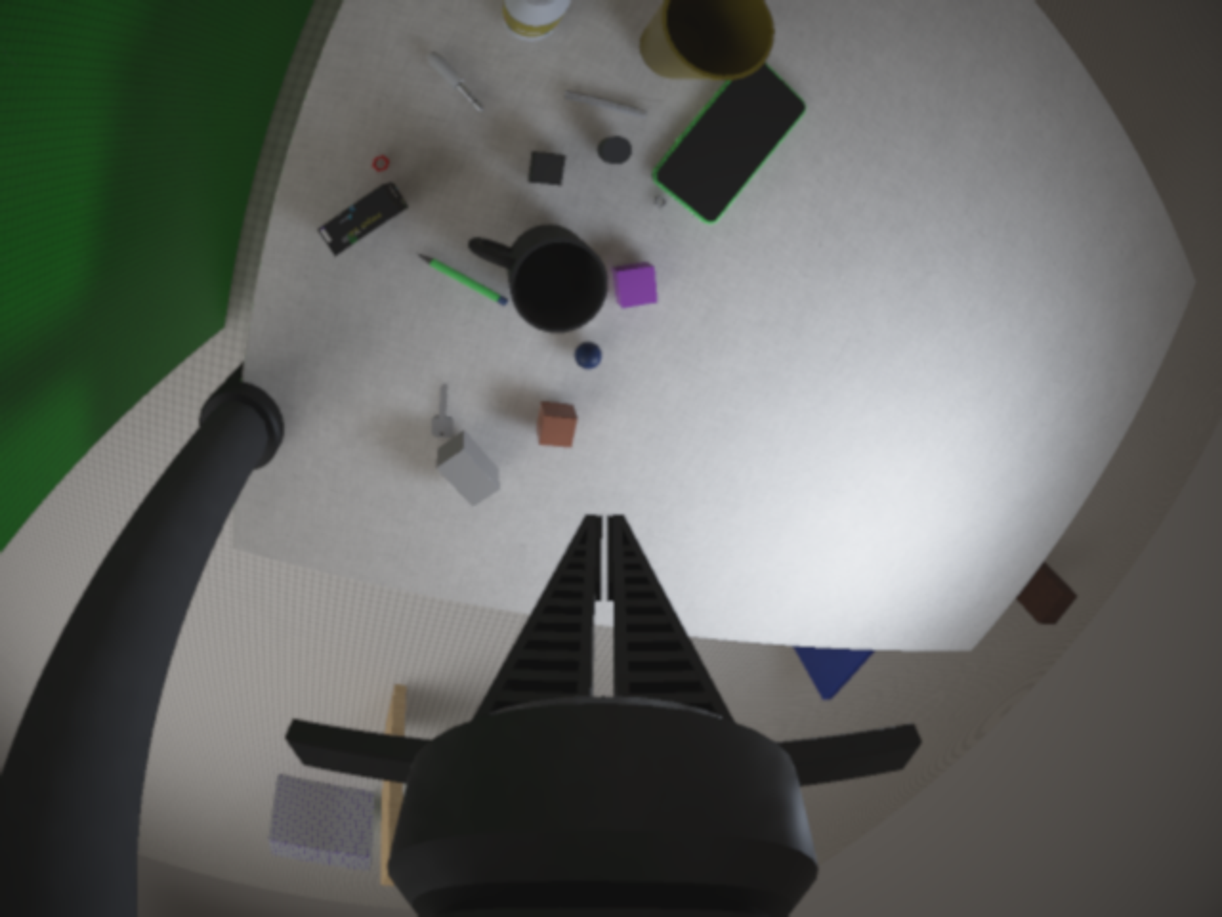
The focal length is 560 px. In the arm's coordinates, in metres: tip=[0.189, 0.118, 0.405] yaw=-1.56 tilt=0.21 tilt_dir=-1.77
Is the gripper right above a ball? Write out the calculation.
Ball: at (589, 356)
Going straight down, the gripper lands at: (525, 274)
Error right in the picture ≈ 0.051 m
Error up in the picture ≈ -0.072 m
Picture right, in the arm's axes = (cos(yaw), sin(yaw)) = (cos(-1.56), sin(-1.56)) = (0.011, -1.000)
Picture up, in the arm's axes = (-sin(yaw), cos(yaw)) = (1.000, 0.011)
Move = error right * picture right + error up * picture up = 0.051 * (0.011, -1.000) + (-0.072) * (1.000, 0.011) = (-0.071, -0.052) m
New position = tip + move = (0.189, 0.118) + (-0.071, -0.052) = (0.118, 0.066) m
Length of the move = sqrt((-0.071)^2 + (-0.052)^2) = 0.088 m
Lined up (within 0.02 m)? 0.088 >= 0.02, so no
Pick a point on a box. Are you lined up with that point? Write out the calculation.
Box: at (363, 218)
Going straight down, the gripper lands at: (525, 274)
Error right in the picture ≈ -0.124 m
Error up in the picture ≈ 0.066 m
Picture right, in the arm's axes = (cos(yaw), sin(yaw)) = (cos(-1.56), sin(-1.56)) = (0.011, -1.000)
Picture up, in the arm's axes = (-sin(yaw), cos(yaw)) = (1.000, 0.011)
Move = error right * picture right + error up * picture up = -0.124 * (0.011, -1.000) + 0.066 * (1.000, 0.011) = (0.065, 0.125) m
New position = tip + move = (0.189, 0.118) + (0.065, 0.125) = (0.254, 0.243) m
Length of the move = sqrt(0.065^2 + 0.125^2) = 0.141 m
Lined up (within 0.02 m)? 0.141 >= 0.02, so no
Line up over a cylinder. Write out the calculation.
Cylinder: at (613, 149)
Going straight down, the gripper lands at: (525, 274)
Error right in the picture ≈ 0.071 m
Error up in the picture ≈ 0.107 m
Picture right, in the arm's axes = (cos(yaw), sin(yaw)) = (cos(-1.56), sin(-1.56)) = (0.011, -1.000)
Picture up, in the arm's axes = (-sin(yaw), cos(yaw)) = (1.000, 0.011)
Move = error right * picture right + error up * picture up = 0.071 * (0.011, -1.000) + 0.107 * (1.000, 0.011) = (0.108, -0.070) m
New position = tip + move = (0.189, 0.118) + (0.108, -0.070) = (0.297, 0.048) m
Length of the move = sqrt(0.108^2 + (-0.070)^2) = 0.129 m
Lined up before the move (within 0.02 m)? 0.129 >= 0.02, so no
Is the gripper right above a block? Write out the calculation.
Block: at (634, 285)
Going straight down, the gripper lands at: (525, 274)
Error right in the picture ≈ 0.092 m
Error up in the picture ≈ -0.010 m
Picture right, in the arm's axes = (cos(yaw), sin(yaw)) = (cos(-1.56), sin(-1.56)) = (0.011, -1.000)
Picture up, in the arm's axes = (-sin(yaw), cos(yaw)) = (1.000, 0.011)
Move = error right * picture right + error up * picture up = 0.092 * (0.011, -1.000) + (-0.010) * (1.000, 0.011) = (-0.009, -0.092) m
New position = tip + move = (0.189, 0.118) + (-0.009, -0.092) = (0.180, 0.026) m
Length of the move = sqrt((-0.009)^2 + (-0.092)^2) = 0.092 m
Lined up (within 0.02 m)? 0.092 >= 0.02, so no
